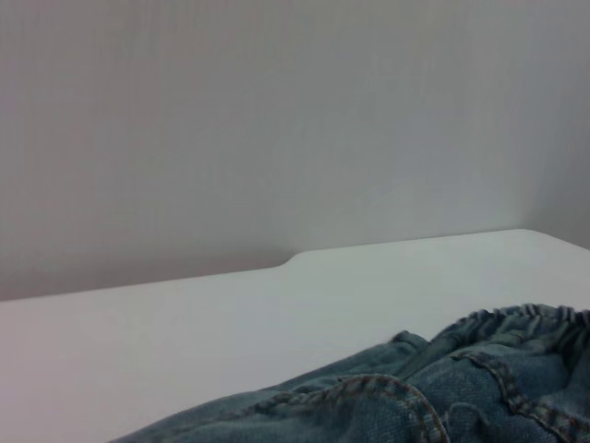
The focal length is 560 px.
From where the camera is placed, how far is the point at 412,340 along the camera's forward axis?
356 millimetres

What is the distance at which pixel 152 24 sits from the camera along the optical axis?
35.4cm

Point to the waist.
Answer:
[535, 317]

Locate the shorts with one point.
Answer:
(442, 396)

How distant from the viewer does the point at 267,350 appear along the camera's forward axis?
1.089 ft

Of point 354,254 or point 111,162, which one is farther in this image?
point 354,254

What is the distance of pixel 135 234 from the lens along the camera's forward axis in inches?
15.62

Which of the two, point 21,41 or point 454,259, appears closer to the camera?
point 21,41

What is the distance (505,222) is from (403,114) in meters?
0.250

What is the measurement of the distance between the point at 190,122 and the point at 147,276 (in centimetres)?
11.7

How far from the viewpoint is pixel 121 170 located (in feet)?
1.228

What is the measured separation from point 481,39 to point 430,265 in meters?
0.222

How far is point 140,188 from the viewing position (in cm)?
38.7

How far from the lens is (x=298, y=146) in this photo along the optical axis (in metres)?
0.457

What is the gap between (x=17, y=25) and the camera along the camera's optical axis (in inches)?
12.21

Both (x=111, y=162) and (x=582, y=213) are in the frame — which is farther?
(x=582, y=213)

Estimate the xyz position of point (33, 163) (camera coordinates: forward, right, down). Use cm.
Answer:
(34.0, -15.3, -3.6)

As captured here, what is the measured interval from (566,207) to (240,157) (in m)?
0.526

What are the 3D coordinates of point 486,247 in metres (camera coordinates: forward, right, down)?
(0.603, 0.211, 0.025)
